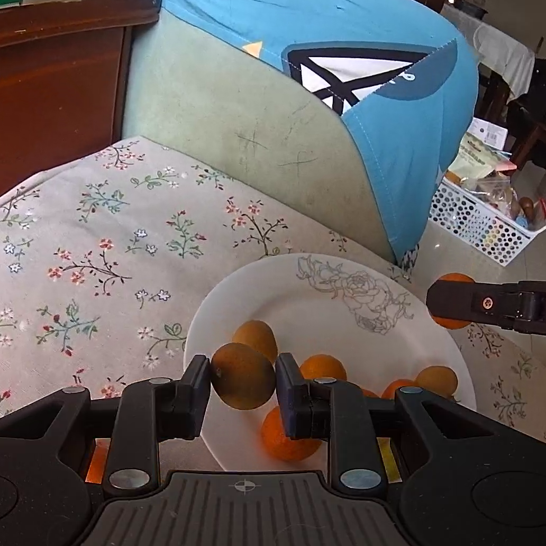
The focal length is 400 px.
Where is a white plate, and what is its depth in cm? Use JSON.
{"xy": [320, 303], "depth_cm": 28.5}
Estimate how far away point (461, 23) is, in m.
1.653
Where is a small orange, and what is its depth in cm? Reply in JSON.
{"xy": [320, 365], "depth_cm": 21.2}
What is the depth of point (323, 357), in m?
0.217
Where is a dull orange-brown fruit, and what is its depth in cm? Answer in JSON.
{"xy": [240, 372], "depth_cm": 13.9}
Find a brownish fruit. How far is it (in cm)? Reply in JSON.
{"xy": [261, 336], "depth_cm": 22.3}
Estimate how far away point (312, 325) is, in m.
0.270
